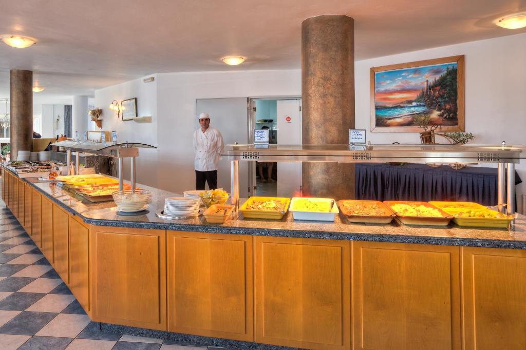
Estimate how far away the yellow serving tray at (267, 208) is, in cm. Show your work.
Edge pixels: (240, 207), (288, 209)
True size ≈ 32.3 cm
Size in pixels = √((288 - 240)² + (209 - 207)²) = 48 px
Focal length ≈ 370 px
Depth = focal length · true size / size in pixels = 370 · 32.3 / 48 = 249.0 cm
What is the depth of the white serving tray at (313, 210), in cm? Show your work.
Edge pixels: (289, 208), (338, 210)
True size ≈ 32.3 cm
Size in pixels = √((338 - 289)² + (210 - 208)²) = 49 px
Depth = focal length · true size / size in pixels = 370 · 32.3 / 49 = 243.9 cm
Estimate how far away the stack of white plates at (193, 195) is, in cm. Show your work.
Edge pixels: (183, 192), (203, 192)
True size ≈ 15.9 cm
Size in pixels = 203 - 183 = 20 px
Depth = focal length · true size / size in pixels = 370 · 15.9 / 20 = 294.1 cm
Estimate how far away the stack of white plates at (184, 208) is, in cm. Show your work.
Edge pixels: (163, 205), (199, 207)
True size ≈ 25.1 cm
Size in pixels = √((199 - 163)² + (207 - 205)²) = 36 px
Depth = focal length · true size / size in pixels = 370 · 25.1 / 36 = 258.0 cm
